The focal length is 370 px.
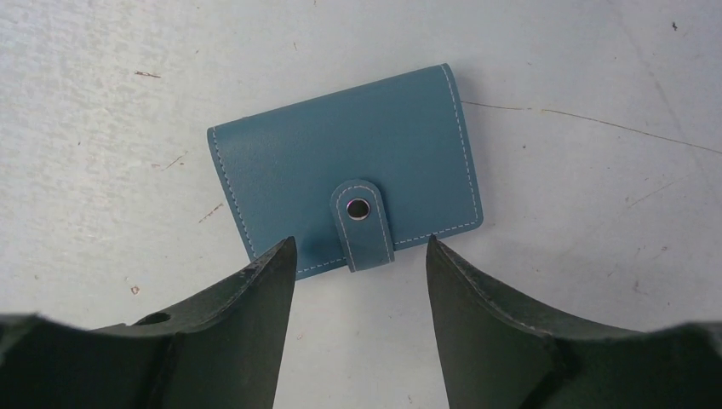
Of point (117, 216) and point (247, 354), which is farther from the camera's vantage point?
point (117, 216)

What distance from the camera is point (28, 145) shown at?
0.17 metres

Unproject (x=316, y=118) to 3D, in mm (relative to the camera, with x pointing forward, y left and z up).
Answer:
(151, 20, 36)

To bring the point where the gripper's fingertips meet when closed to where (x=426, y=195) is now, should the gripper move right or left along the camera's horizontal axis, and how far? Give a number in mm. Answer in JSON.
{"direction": "right", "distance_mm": 28}

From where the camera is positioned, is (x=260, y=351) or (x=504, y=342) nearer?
(x=504, y=342)

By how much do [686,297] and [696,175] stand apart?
0.228ft

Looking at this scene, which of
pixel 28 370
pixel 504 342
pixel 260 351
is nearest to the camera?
pixel 28 370

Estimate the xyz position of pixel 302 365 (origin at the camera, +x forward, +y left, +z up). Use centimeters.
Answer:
(19.9, 3.4, -8.7)

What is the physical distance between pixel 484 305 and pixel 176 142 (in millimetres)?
151

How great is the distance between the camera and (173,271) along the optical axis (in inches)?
7.20

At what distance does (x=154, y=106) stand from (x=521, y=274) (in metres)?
0.20

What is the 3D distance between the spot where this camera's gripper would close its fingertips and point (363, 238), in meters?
0.009

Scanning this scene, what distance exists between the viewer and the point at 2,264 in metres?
0.18

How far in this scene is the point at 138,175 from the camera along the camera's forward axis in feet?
0.56

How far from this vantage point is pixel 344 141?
0.500 ft

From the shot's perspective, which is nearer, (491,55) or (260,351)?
(260,351)

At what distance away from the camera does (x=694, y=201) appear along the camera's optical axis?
0.19 meters

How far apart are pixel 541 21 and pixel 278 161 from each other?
13.4 centimetres

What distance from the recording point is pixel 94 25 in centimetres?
15.5

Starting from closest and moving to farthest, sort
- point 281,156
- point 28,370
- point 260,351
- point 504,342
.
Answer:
point 28,370 → point 504,342 → point 260,351 → point 281,156

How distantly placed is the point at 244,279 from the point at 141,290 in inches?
4.74

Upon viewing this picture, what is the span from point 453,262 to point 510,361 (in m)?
0.05

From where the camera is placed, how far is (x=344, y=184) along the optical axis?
0.15 meters

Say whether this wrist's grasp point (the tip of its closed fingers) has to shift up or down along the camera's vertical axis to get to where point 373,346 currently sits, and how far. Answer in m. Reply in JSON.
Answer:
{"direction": "down", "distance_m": 0.060}

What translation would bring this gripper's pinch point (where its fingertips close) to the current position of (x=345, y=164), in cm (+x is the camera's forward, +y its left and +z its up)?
(0.4, 0.6, 3.3)

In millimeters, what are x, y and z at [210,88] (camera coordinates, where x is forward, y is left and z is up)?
(164, 69, 52)

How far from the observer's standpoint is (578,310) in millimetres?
201
